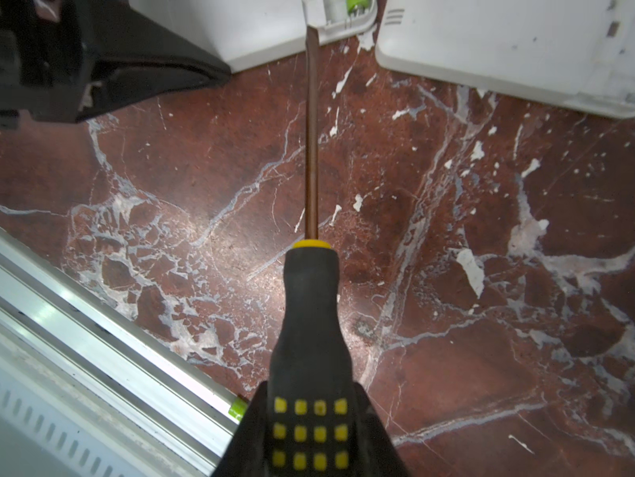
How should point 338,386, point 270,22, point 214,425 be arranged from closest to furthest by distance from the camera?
1. point 338,386
2. point 270,22
3. point 214,425

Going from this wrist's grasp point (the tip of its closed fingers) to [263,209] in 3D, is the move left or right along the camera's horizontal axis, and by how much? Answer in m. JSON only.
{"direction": "left", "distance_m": 0.029}

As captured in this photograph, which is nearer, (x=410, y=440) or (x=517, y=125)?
(x=517, y=125)

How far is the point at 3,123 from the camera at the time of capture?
0.100m

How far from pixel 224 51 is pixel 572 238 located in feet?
0.679

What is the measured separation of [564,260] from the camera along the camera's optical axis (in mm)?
152

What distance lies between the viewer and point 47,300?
7.47 inches

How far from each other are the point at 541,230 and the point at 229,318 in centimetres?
19.0

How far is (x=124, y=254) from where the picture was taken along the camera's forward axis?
17.8 cm

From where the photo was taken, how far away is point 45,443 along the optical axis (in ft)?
0.664

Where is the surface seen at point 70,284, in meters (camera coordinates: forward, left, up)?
(0.186, 0.179, -0.031)

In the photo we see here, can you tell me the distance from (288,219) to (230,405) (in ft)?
0.424

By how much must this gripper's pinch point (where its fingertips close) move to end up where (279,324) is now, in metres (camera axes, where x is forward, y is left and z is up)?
(0.079, 0.020, -0.001)

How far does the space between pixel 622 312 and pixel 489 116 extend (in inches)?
4.83

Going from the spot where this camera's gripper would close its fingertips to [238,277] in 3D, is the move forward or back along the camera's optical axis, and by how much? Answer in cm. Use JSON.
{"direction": "forward", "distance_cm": 7.8}

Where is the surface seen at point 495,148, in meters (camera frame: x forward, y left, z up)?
(0.148, -0.095, 0.045)

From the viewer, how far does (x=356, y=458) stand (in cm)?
6.2

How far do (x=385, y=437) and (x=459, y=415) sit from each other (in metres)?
0.143

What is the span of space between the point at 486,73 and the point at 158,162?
188 millimetres

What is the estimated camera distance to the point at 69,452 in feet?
0.660

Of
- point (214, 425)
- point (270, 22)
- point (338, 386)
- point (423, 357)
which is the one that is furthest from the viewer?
point (214, 425)

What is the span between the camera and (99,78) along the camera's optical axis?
9.6 cm

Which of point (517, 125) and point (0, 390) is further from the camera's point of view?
point (0, 390)

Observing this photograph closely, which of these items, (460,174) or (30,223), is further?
(30,223)

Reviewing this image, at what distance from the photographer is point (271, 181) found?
162mm

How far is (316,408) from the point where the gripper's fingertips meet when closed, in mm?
34

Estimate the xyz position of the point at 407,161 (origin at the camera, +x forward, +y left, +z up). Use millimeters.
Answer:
(153, -50, 40)
